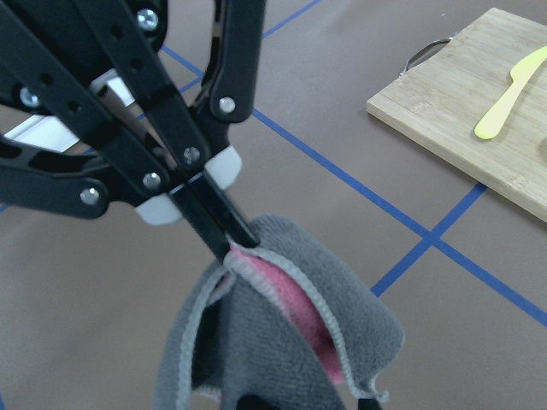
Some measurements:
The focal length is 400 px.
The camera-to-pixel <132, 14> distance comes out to 3.8 inches.
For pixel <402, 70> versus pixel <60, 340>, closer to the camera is pixel <60, 340>.
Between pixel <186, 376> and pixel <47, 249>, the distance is 15.3 inches.
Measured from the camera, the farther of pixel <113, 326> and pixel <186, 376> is pixel <113, 326>.
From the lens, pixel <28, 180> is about 4.6 inches away.
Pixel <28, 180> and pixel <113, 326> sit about 12.1 inches from each other.
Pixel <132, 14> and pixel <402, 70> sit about 18.7 inches from each other.
